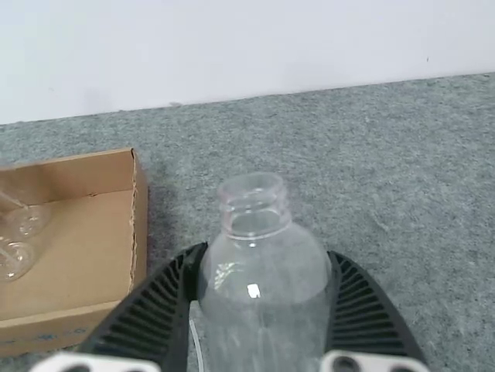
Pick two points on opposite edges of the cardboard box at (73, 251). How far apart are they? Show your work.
True size ≈ 16.4 cm
Opposite edges: (73, 156), (73, 344)
Apparent size = 344 - 156 = 188 px
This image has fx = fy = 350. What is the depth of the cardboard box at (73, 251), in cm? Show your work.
Depth = focal length · true size / apparent size = 350 · 16.4 / 188 = 30.5 cm
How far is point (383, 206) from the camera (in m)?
0.350
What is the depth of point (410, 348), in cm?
7.8
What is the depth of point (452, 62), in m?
0.486
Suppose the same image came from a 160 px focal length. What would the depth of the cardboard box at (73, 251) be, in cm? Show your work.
Depth = focal length · true size / apparent size = 160 · 16.4 / 188 = 14.0 cm
